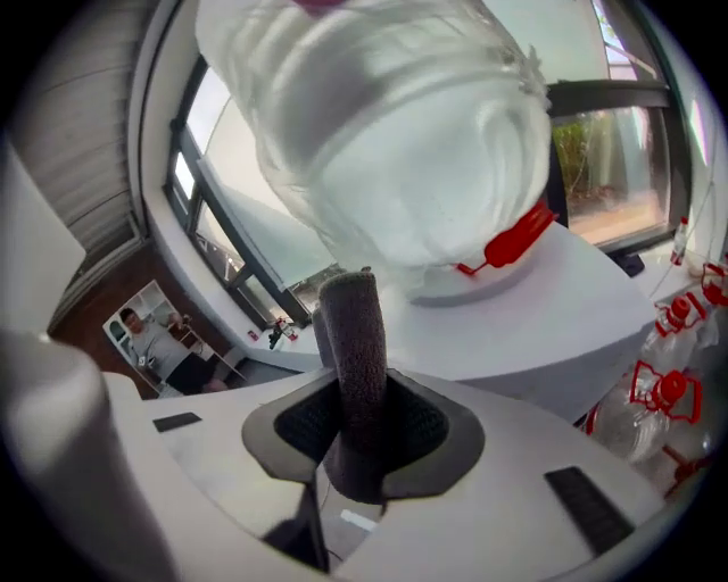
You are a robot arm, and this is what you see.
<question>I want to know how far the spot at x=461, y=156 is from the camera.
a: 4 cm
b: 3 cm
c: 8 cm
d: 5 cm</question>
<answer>c: 8 cm</answer>
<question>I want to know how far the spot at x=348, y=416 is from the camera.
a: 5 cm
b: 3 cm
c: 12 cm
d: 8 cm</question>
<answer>d: 8 cm</answer>
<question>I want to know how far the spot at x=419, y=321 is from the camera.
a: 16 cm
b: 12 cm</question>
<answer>a: 16 cm</answer>
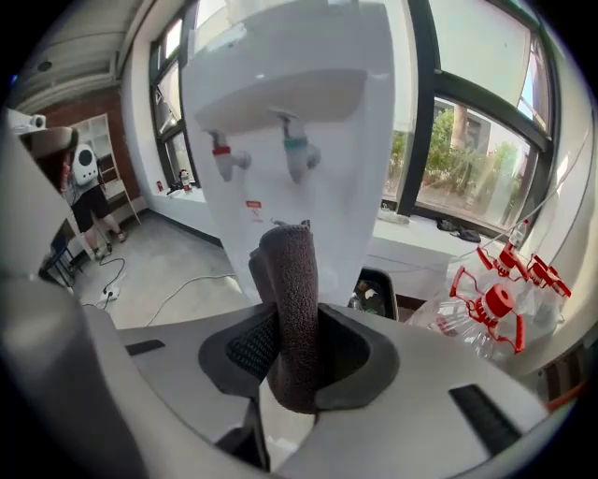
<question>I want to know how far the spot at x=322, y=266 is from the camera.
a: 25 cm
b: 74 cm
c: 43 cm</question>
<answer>a: 25 cm</answer>
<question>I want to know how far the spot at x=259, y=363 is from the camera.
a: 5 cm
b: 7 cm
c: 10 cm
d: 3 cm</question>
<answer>b: 7 cm</answer>
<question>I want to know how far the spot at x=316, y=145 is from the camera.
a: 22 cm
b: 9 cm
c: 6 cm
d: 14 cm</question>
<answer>d: 14 cm</answer>
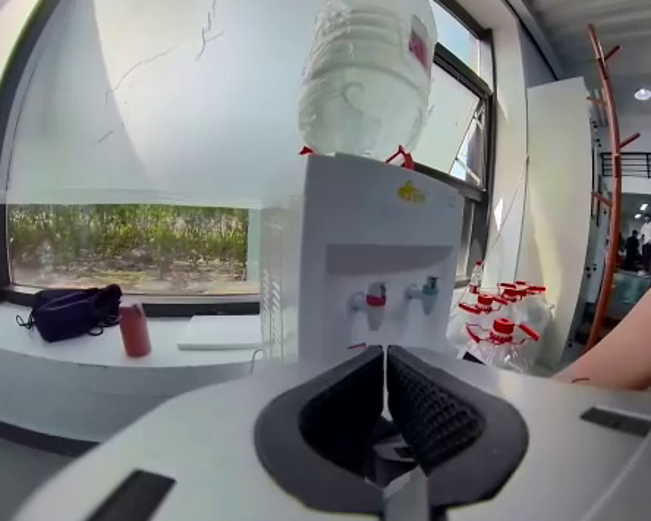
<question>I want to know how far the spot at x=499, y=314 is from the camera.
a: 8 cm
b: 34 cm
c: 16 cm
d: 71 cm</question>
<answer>d: 71 cm</answer>
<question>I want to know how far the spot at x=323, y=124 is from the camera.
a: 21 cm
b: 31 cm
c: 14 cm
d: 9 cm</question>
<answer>b: 31 cm</answer>
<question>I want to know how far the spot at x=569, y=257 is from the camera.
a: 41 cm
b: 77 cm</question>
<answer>b: 77 cm</answer>
